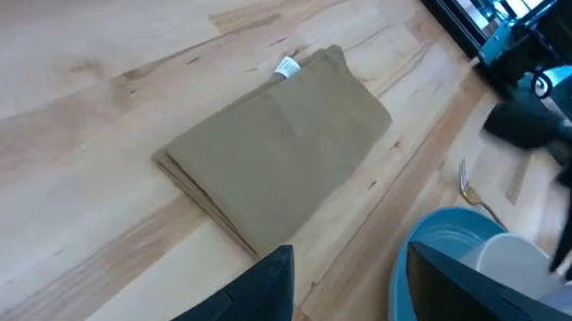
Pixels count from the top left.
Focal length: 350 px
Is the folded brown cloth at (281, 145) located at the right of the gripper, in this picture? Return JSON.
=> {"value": false}
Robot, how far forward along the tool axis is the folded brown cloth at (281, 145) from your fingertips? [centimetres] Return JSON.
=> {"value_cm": 21.3}
